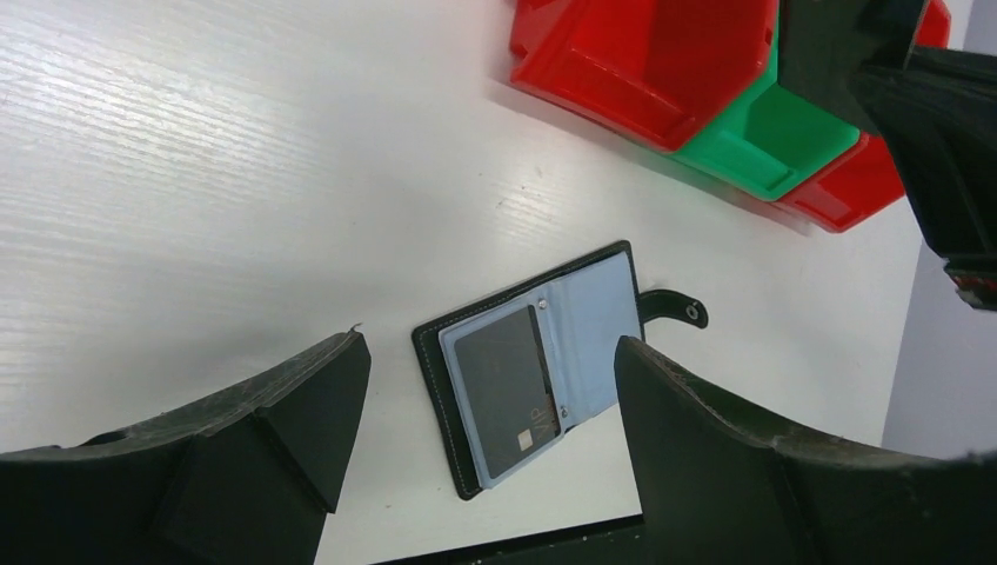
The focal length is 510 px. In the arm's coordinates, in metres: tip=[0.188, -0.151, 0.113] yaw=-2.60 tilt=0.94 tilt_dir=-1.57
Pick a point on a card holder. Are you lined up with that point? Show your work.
Card holder: pixel (517, 352)
Where the gripper would land if lowered straight down: (366, 301)
Error right in the picture ≈ 0.082 m
Error up in the picture ≈ -0.034 m
Picture right, in the arm's axes = (cos(yaw), sin(yaw)) = (cos(-2.60), sin(-2.60)) = (-0.857, -0.516)
Picture up, in the arm's axes = (-sin(yaw), cos(yaw)) = (0.516, -0.857)
Move = error right * picture right + error up * picture up = 0.082 * (-0.857, -0.516) + (-0.034) * (0.516, -0.857) = (-0.088, -0.013) m
Goal = tip + move = (0.188, -0.151) + (-0.088, -0.013) = (0.100, -0.164) m
Distance to move = sqrt((-0.088)^2 + (-0.013)^2) = 0.089 m
Lined up (within 0.02 m)? 0.089 >= 0.02, so no
